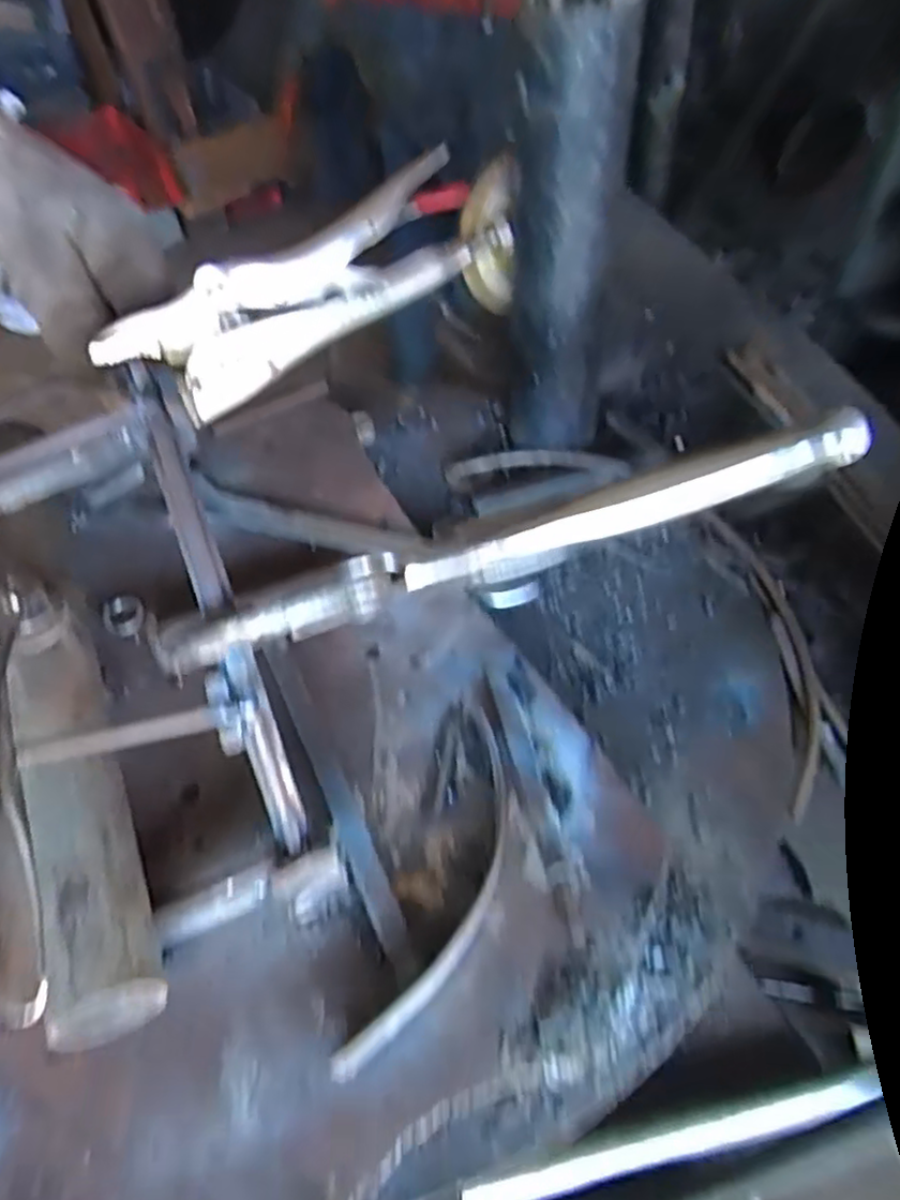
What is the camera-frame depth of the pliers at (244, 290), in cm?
31.5
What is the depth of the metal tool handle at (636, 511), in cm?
21.7
